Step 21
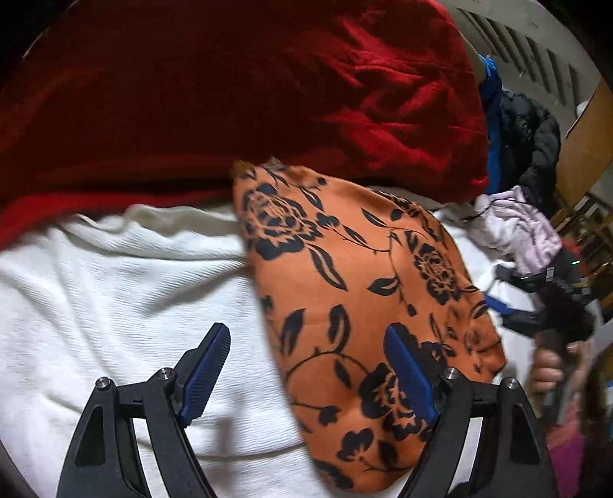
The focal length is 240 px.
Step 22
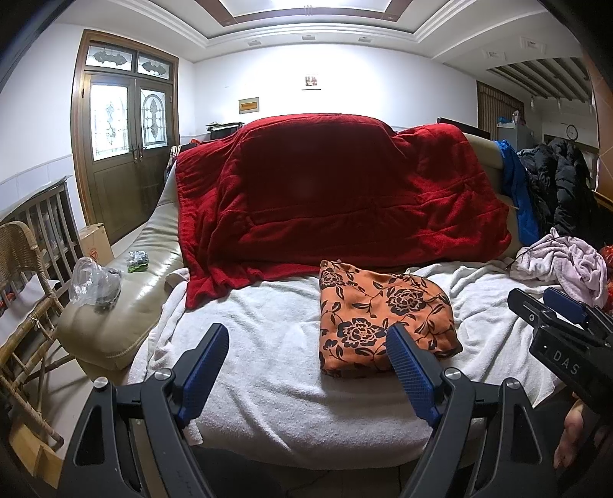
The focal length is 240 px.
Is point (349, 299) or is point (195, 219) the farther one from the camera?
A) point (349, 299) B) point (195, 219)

B)

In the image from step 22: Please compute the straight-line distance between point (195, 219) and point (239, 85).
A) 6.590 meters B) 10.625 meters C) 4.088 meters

C)

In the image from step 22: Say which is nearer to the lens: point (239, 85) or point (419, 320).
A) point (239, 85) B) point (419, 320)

B)

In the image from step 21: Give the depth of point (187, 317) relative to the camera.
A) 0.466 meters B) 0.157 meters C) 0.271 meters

B)

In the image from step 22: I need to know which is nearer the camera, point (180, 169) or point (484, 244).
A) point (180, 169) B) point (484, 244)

B)

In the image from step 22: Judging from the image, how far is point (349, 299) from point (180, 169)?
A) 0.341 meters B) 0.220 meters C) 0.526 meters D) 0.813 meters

D)

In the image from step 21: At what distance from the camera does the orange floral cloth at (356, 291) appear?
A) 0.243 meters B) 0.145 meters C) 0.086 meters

B)

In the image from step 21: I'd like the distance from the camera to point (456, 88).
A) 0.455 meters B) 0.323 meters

B)

